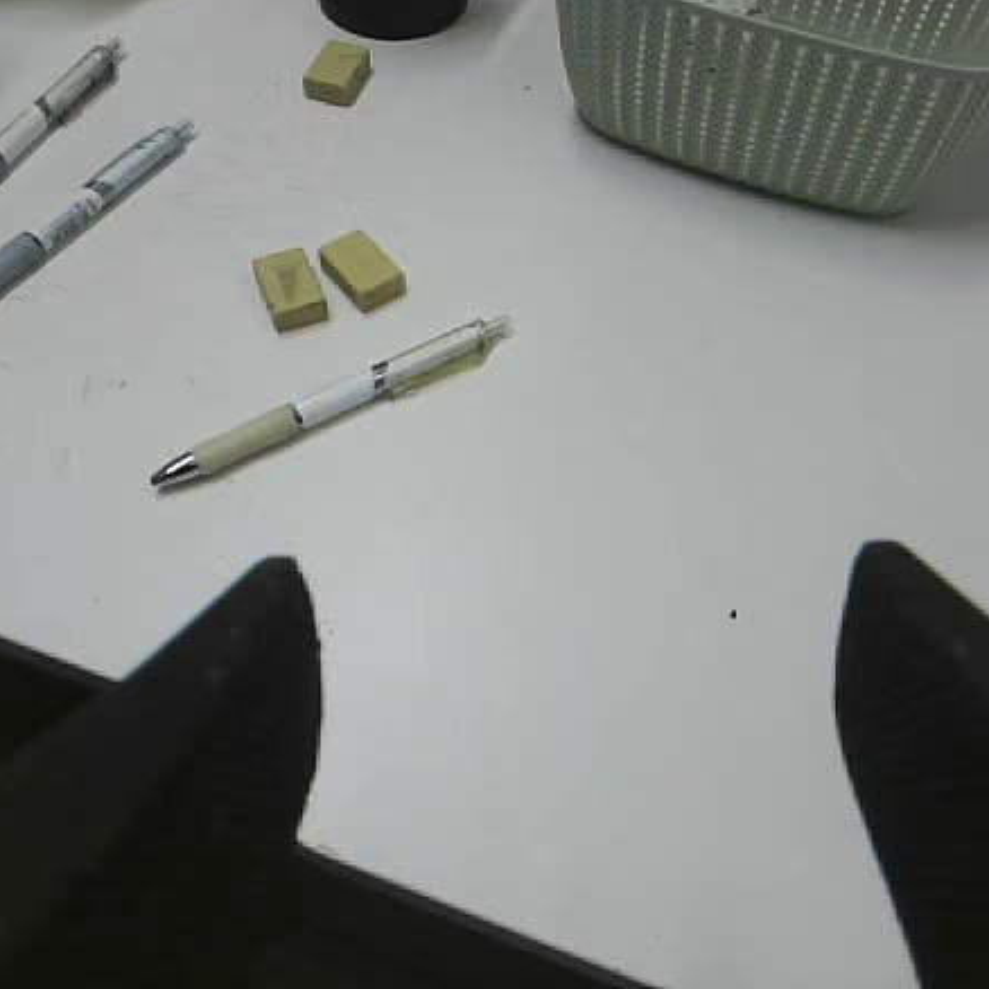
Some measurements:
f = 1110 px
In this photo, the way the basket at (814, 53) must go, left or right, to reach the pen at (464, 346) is left.
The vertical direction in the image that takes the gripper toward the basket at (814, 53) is up.
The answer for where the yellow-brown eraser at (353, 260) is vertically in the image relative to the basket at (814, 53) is down.
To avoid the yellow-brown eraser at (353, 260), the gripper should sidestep right.
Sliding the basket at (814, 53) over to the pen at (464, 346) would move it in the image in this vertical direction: down.
